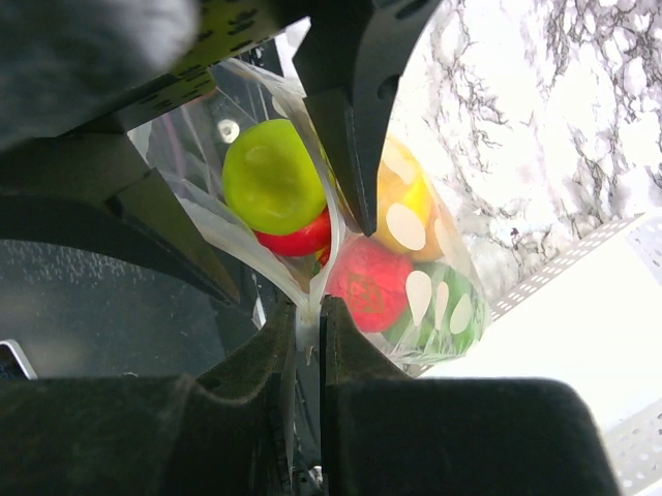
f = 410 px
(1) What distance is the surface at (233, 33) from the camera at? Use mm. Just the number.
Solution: 91
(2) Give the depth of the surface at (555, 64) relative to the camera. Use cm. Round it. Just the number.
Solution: 44
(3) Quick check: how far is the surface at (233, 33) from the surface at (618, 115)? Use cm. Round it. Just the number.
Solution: 48
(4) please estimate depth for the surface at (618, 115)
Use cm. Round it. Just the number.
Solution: 43
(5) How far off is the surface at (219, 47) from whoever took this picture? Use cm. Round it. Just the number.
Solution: 10
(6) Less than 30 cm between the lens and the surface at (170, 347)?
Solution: No.
